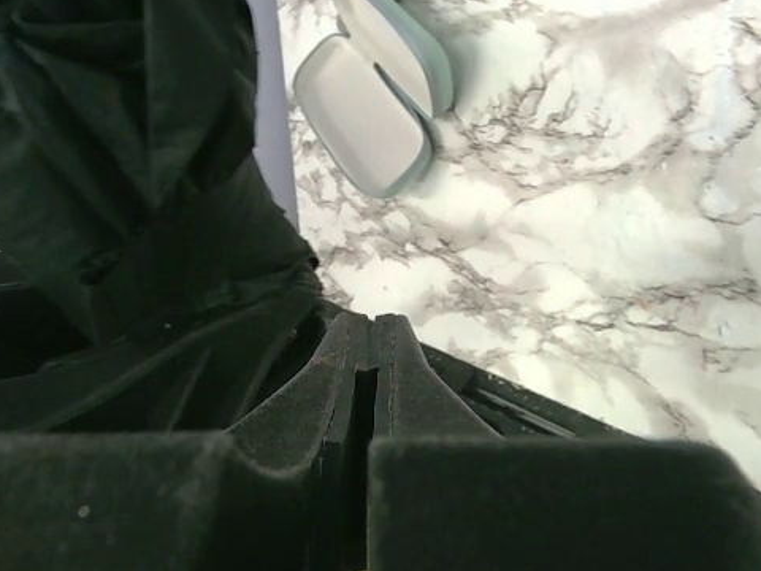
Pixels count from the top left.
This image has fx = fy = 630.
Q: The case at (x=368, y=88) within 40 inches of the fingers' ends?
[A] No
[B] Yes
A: B
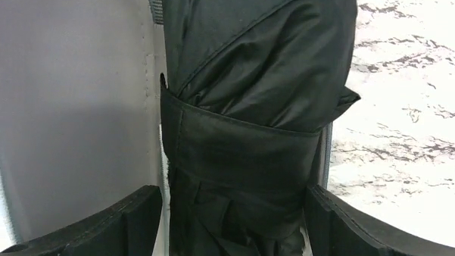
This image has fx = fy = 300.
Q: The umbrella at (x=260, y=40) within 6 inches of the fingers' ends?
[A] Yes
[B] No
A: A
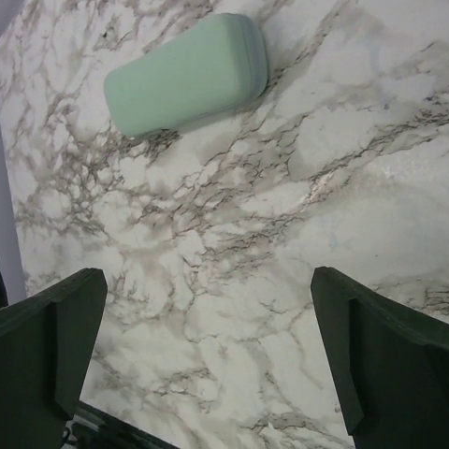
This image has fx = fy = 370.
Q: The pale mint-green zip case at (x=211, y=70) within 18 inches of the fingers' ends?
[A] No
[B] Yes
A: B
